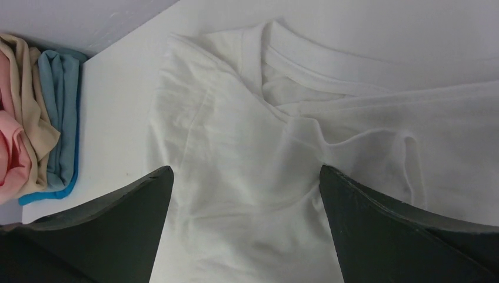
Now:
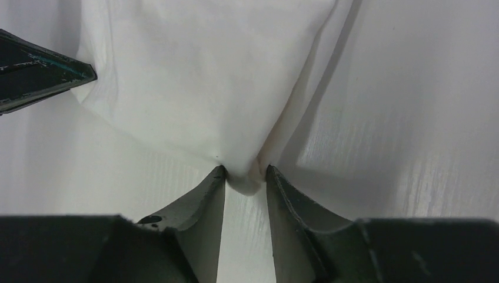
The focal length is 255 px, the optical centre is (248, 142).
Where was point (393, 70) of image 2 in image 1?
out of view
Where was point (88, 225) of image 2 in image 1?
on the gripper
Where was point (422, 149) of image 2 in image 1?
out of view
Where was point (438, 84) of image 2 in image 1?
out of view
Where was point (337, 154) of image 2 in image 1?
out of view
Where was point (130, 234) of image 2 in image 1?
on the gripper
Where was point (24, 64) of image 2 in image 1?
out of view
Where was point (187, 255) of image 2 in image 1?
on the gripper
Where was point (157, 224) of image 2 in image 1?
on the gripper
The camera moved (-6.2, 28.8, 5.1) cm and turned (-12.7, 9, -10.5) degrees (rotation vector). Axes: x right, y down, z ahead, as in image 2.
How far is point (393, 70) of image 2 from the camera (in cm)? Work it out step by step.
In image 1: out of view, so can't triangulate
Depth by eye ~ 12.1 cm
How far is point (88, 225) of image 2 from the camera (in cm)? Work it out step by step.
In image 1: it moves with the camera, so can't triangulate
Depth by eye ~ 3.4 cm
